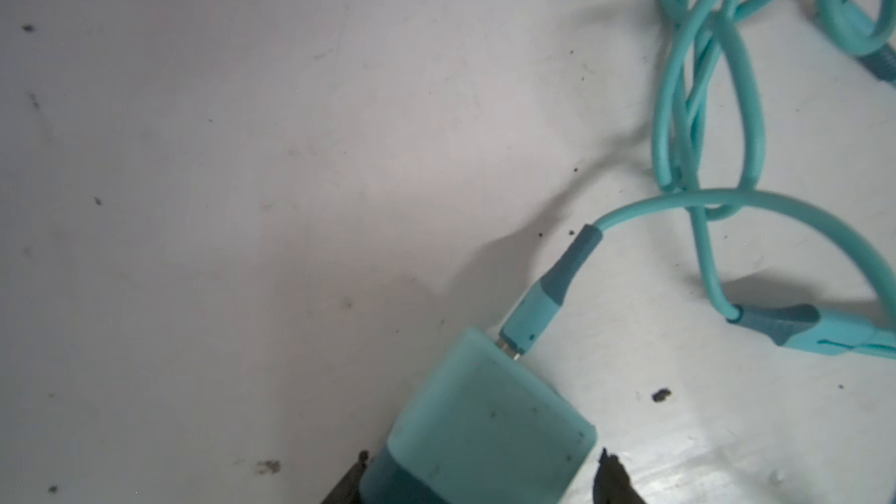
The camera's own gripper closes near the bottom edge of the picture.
Aiming the tool tip at the teal block-shaped plastic charger plug without moving forward requires 9 mm left and 18 mm up.
